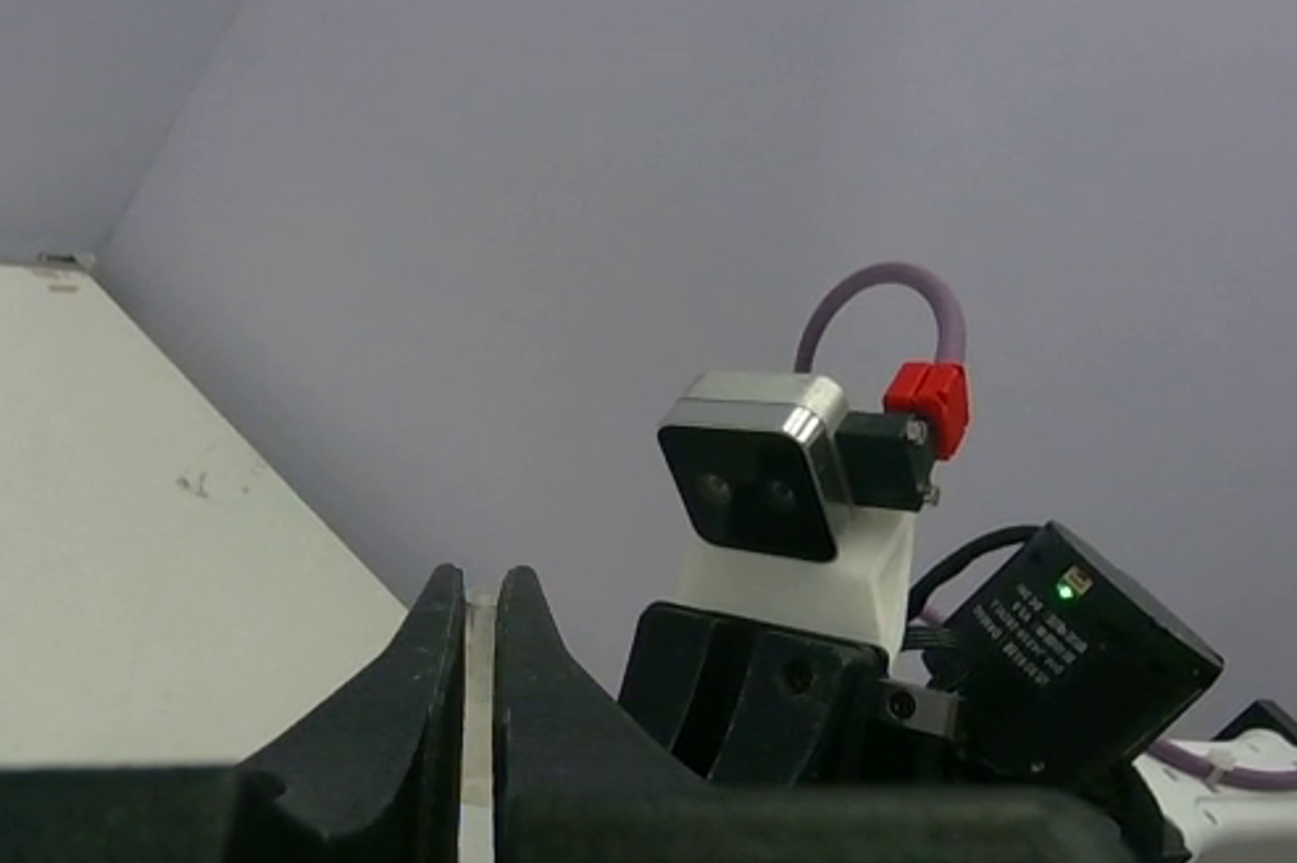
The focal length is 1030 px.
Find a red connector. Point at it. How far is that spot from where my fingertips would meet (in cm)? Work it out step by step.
Where the fingertips would meet: pixel (478, 646), depth ≈ 14.8 cm
Red connector: pixel (929, 390), depth ≈ 24.1 cm
Forward = object depth - fingertip depth = 24.1 - 14.8 = 9.3 cm
Right of the fingertips ≈ 10.1 cm
Down from the fingertips ≈ -4.5 cm
Straight-line distance = sqrt(forward^2 + right^2 + down^2) = sqrt(9.3^2 + 10.1^2 + (-4.5)^2) = 14.4 cm
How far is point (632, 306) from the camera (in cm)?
75.0
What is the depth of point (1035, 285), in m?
0.647
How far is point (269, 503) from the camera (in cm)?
78.4
